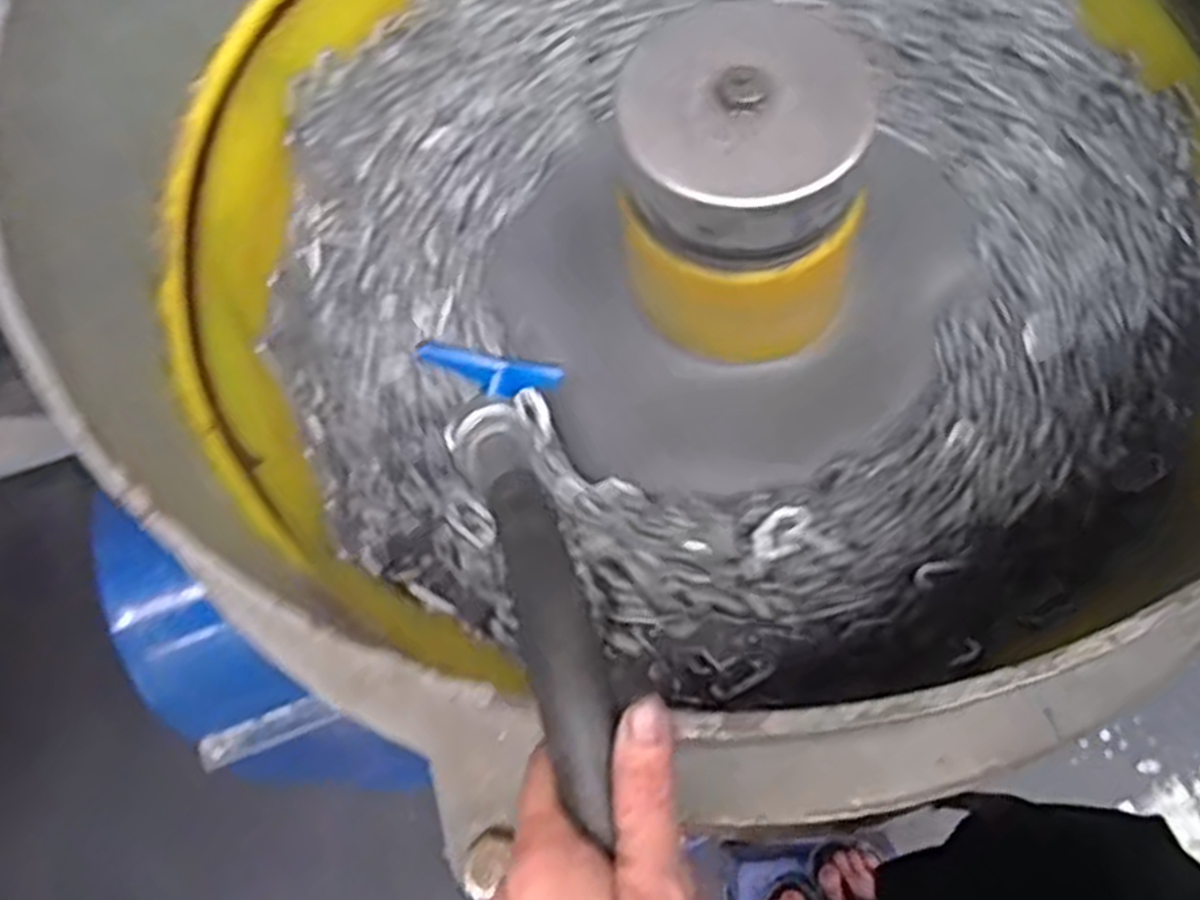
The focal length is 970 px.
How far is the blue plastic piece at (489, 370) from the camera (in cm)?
53.5
